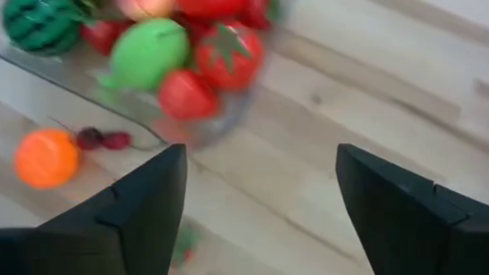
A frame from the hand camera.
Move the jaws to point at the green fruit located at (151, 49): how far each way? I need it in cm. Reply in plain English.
8.1 cm left and 0.5 cm up in the gripper's own frame.
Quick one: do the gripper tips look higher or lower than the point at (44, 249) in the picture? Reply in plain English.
In the picture, the gripper tips appear higher than the point at (44, 249).
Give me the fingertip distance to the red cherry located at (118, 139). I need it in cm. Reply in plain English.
The gap is 21.4 cm.
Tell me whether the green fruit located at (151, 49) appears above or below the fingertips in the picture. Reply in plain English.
In the picture, the green fruit located at (151, 49) is above the fingertips.
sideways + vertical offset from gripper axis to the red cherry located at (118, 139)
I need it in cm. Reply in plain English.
The sideways and vertical offset from the gripper's axis to the red cherry located at (118, 139) is 11.8 cm left and 7.6 cm down.
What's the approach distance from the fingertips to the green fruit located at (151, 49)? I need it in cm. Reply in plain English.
About 16.2 cm along the axis.
